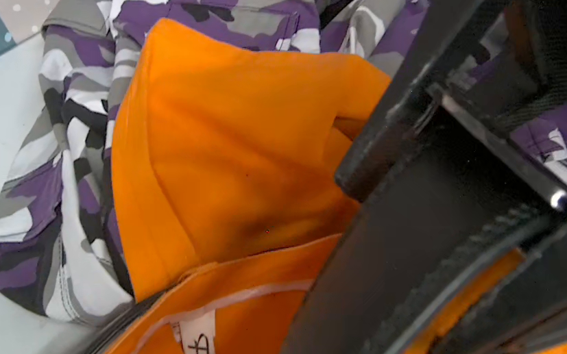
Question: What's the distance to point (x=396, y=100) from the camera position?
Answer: 11.1 centimeters

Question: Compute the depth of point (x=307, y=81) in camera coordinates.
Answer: 30.7 centimeters

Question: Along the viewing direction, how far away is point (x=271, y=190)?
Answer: 28.6 centimeters

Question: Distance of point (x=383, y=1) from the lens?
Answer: 38.2 centimeters

